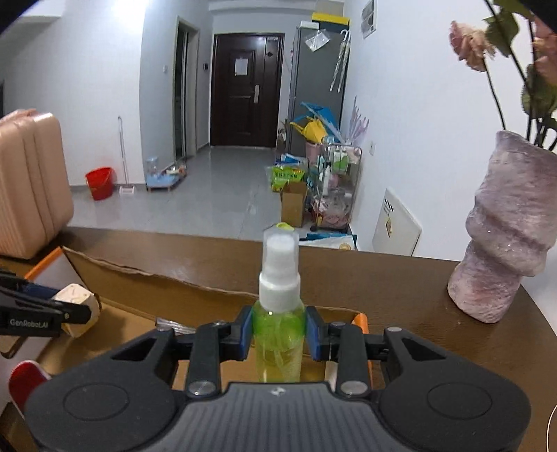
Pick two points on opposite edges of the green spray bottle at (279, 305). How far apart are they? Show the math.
Actual size ≈ 2.6 cm
Edge pixels: (254, 305), (303, 305)
Size in pixels = 303 − 254 = 49 px
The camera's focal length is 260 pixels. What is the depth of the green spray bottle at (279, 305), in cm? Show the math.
Depth = focal length × actual size / size in pixels = 260 × 2.6 / 49 = 13.8 cm
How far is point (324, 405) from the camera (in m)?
0.053
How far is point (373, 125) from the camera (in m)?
1.450
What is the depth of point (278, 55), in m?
3.395
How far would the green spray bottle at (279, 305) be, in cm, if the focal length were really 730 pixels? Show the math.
Depth = focal length × actual size / size in pixels = 730 × 2.6 / 49 = 38.7 cm
